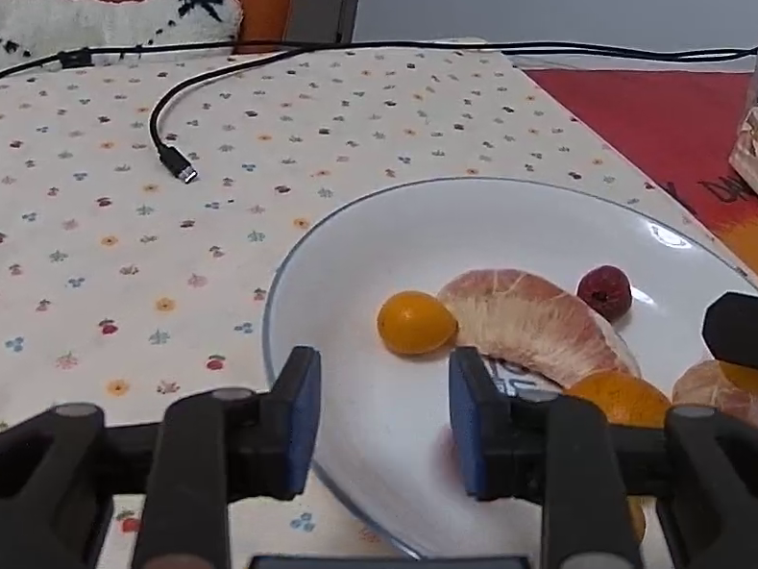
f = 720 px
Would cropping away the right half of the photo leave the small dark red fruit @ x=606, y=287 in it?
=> no
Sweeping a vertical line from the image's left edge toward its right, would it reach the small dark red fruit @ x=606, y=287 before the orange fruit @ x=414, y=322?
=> no
